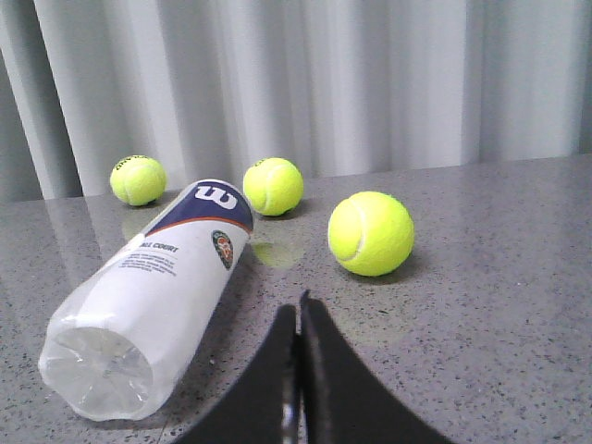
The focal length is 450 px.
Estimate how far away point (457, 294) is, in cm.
32.4
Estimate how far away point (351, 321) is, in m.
0.304
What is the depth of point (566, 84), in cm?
60.5
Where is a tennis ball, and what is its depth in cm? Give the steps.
Pixel: (371, 233)
Edges: (327, 234), (413, 234)
Size in the image = 413 − 327 = 86 px
Physical size ≈ 6.5 cm
Depth = focal length × physical size ÷ size in the image = 450 × 6.5 ÷ 86 = 34.0 cm
